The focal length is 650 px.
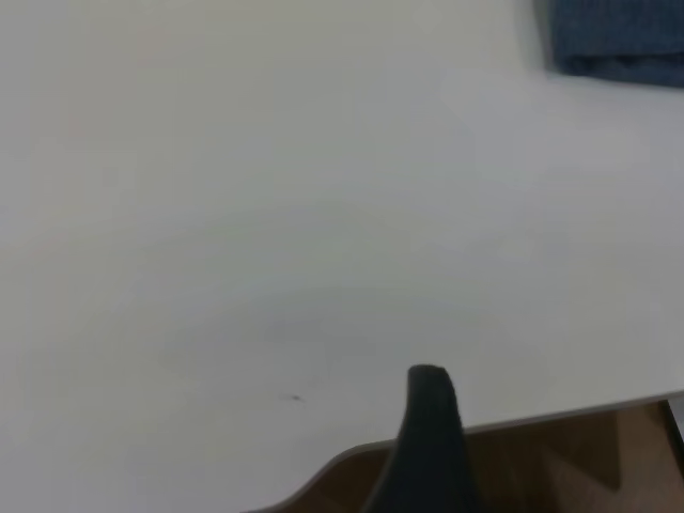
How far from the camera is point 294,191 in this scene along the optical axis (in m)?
0.48

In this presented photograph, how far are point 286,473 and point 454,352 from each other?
0.13 meters

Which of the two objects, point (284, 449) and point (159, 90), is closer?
point (284, 449)

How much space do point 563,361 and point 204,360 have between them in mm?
225

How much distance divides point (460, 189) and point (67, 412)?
11.91 inches

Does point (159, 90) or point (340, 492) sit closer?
point (340, 492)

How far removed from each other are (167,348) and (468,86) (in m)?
0.32

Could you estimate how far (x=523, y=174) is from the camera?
491mm

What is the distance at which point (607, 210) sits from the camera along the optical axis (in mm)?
472

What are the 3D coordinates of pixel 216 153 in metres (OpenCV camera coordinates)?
(-0.102, -0.085, 0.502)

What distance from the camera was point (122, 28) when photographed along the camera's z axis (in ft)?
1.90

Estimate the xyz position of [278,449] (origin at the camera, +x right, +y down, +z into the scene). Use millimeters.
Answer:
(-41, 108, 382)

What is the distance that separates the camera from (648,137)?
0.51 m

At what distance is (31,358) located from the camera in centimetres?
41.8

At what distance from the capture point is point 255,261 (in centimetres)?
45.2

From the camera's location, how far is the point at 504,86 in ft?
1.78

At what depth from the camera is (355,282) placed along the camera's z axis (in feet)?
1.45

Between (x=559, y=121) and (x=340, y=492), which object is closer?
(x=340, y=492)

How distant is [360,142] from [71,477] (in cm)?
30.4

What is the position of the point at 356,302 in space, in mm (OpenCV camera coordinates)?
(5, 26, 434)

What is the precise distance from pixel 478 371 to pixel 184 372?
18.3cm
